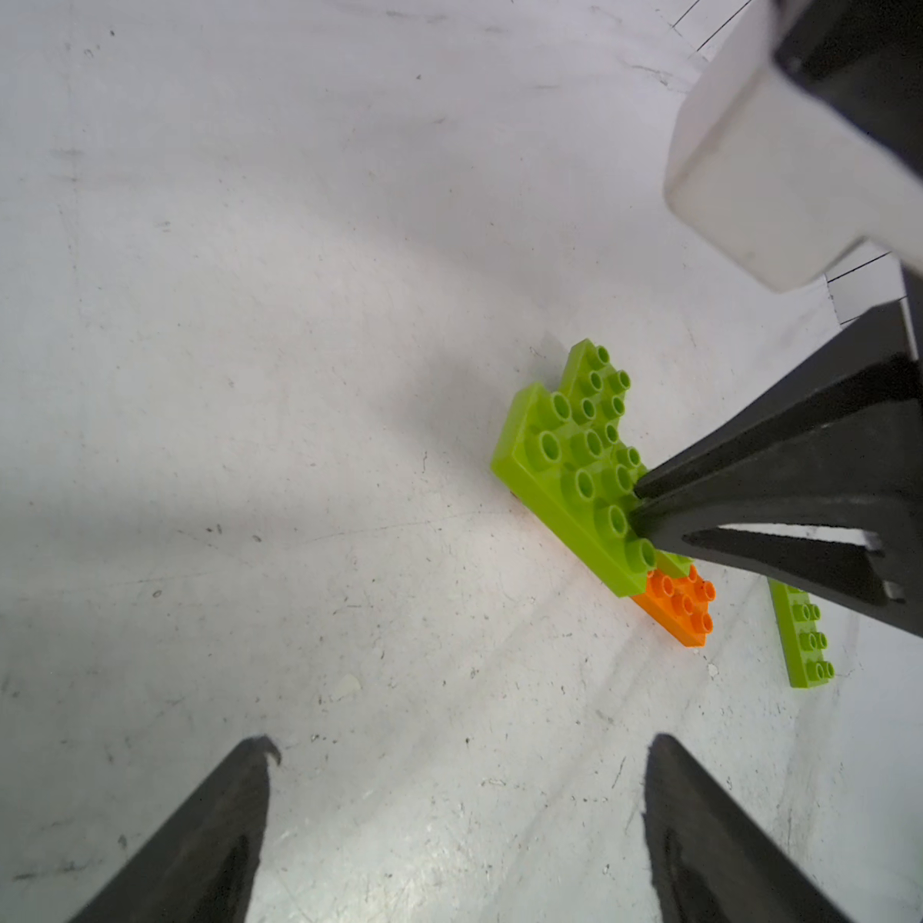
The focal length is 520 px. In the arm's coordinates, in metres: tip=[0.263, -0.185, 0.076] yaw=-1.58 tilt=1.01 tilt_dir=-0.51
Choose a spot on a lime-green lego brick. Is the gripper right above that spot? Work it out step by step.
Lime-green lego brick: pixel (804, 642)
Going straight down, the gripper lands at: (297, 729)
Error right in the picture ~ 0.311 m
Error up in the picture ~ 0.028 m
Picture right, in the arm's axes = (cos(yaw), sin(yaw)) = (cos(-1.58), sin(-1.58)) = (-0.009, -1.000)
Picture up, in the arm's axes = (-sin(yaw), cos(yaw)) = (1.000, -0.009)
Move = error right * picture right + error up * picture up = 0.311 * (-0.009, -1.000) + 0.028 * (1.000, -0.009) = (0.025, -0.311) m
Goal = tip + move = (0.263, -0.185) + (0.025, -0.311) = (0.288, -0.496) m
Distance to move = sqrt(0.025**2 + (-0.311)**2) = 0.312 m
Lined up (within 0.02 m)? 0.312 >= 0.02, so no
